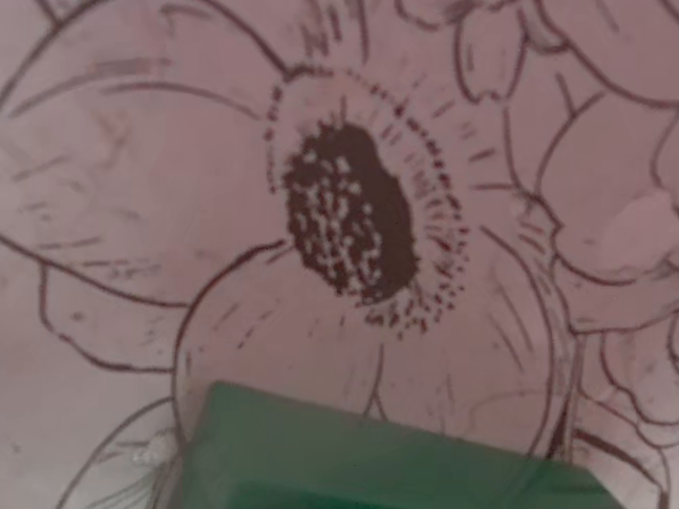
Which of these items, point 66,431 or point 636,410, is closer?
point 66,431

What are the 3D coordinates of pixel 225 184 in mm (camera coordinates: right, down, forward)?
(-13, -7, 80)

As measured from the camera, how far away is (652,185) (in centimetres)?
9.8

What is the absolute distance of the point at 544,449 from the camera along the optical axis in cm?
10.8

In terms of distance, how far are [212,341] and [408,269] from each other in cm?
2.6

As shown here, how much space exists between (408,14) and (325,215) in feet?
0.076

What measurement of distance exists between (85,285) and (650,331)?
80mm

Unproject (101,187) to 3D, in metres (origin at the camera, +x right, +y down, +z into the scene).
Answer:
(-0.026, -0.007, 0.076)

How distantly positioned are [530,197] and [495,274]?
0.010m

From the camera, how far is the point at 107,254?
79mm

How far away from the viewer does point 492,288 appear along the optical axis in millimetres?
96

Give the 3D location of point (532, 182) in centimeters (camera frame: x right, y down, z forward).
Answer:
(2.4, -0.8, 9.2)

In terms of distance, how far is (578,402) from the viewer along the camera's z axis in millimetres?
107

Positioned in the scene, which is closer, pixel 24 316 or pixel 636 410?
pixel 24 316

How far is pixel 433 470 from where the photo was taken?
9.0 centimetres

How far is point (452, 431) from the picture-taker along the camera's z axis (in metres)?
0.102

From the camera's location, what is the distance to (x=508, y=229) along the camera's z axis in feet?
0.306

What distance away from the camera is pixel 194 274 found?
8.3cm

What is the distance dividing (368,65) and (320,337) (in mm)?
32
